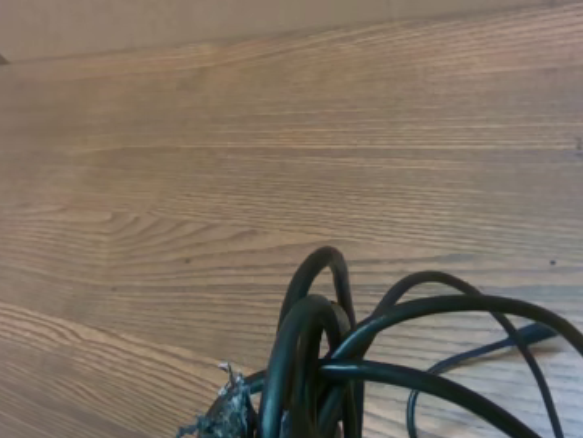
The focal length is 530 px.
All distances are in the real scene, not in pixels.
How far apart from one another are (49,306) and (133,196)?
142 millimetres

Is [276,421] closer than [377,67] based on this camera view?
Yes

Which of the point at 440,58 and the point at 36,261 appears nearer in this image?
the point at 440,58

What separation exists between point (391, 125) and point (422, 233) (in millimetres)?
117

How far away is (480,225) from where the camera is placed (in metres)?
0.39

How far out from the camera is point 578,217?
0.37 meters

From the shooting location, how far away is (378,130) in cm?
47.8

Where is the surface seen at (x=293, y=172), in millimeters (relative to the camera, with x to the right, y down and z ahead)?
(1, -44, 492)

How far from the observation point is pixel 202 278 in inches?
18.39

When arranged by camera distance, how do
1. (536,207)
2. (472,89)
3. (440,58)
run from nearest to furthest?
(536,207)
(472,89)
(440,58)

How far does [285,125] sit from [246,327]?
8.35 inches

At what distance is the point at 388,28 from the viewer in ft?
1.78

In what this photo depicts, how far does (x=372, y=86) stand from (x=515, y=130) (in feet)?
0.47

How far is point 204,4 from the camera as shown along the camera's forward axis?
61.2 cm

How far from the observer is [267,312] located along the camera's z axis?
1.388 feet

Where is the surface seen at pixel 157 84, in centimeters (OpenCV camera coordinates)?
(-16.9, -16.8, 65.6)

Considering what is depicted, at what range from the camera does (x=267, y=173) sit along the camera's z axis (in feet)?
1.65

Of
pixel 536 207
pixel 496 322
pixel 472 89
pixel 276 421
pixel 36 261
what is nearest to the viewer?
pixel 276 421

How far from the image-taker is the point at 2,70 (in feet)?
2.84

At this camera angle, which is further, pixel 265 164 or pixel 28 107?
pixel 28 107

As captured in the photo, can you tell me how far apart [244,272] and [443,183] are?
0.18 m

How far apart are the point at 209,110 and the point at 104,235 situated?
17.9 cm

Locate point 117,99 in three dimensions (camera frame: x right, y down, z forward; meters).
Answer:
(-0.227, -0.155, 0.676)
